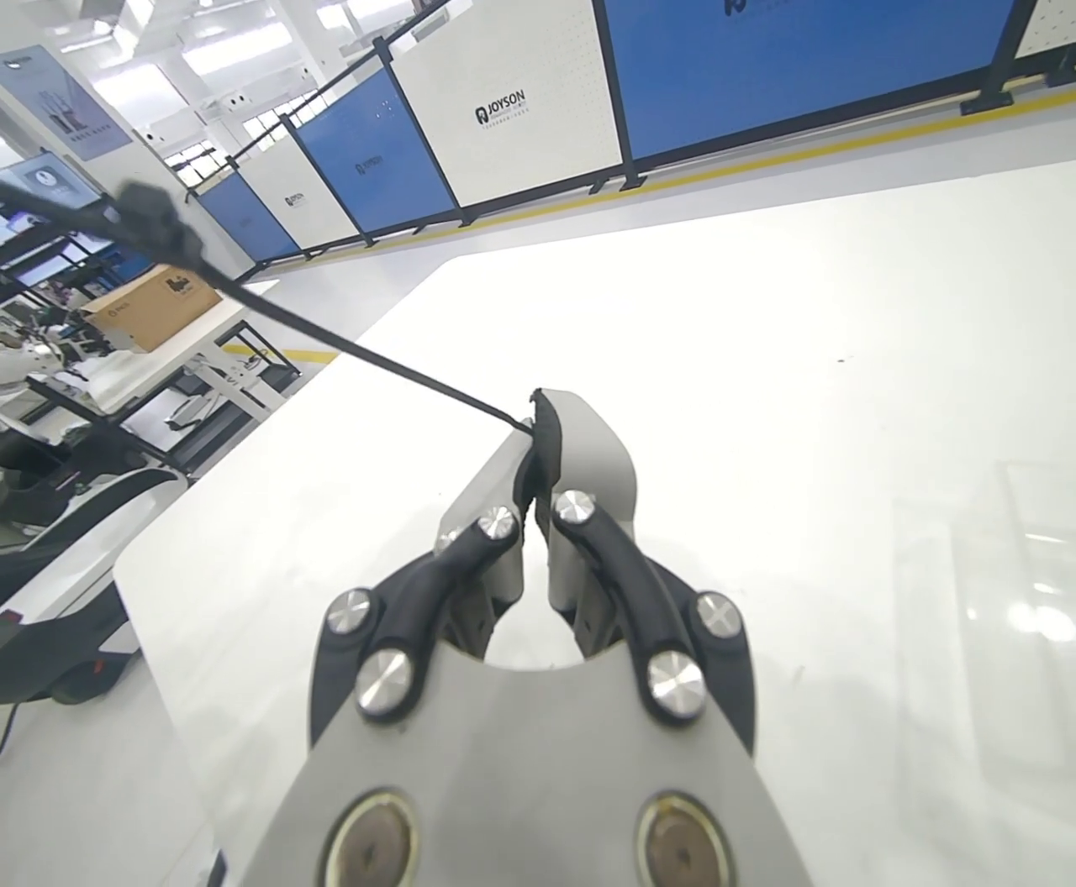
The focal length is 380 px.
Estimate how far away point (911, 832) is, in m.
0.114
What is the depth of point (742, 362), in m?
0.257
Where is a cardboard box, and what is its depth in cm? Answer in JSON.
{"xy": [139, 315], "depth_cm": 107.9}
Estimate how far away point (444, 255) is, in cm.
235.3
